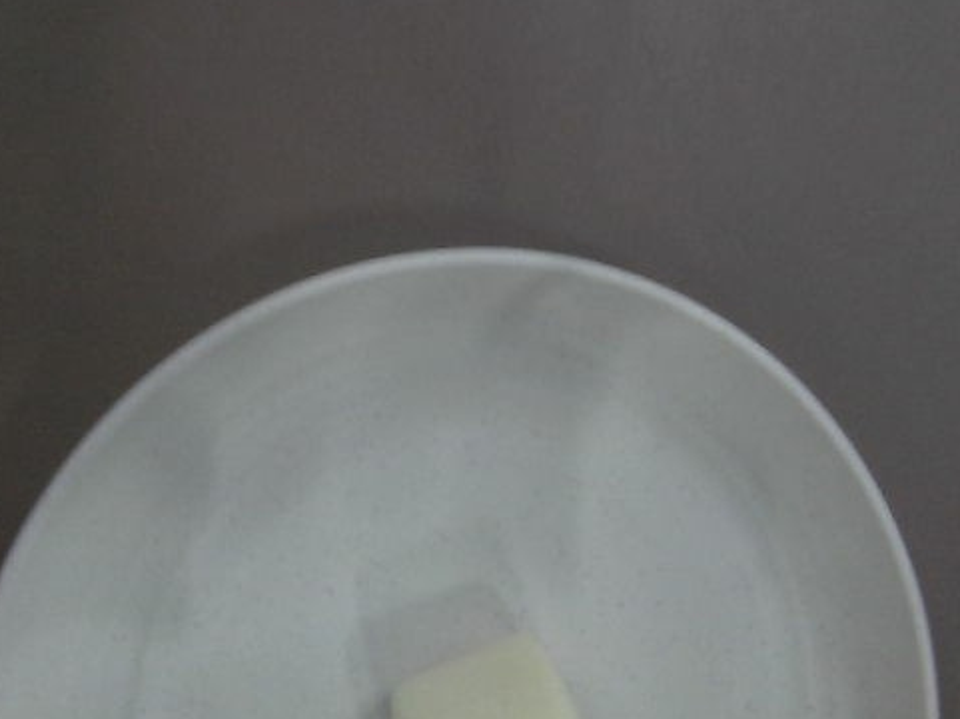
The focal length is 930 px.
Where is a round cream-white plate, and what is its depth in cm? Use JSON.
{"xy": [420, 458], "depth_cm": 22.7}
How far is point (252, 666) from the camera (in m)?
0.215
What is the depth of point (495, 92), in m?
0.244
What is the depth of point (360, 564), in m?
0.222
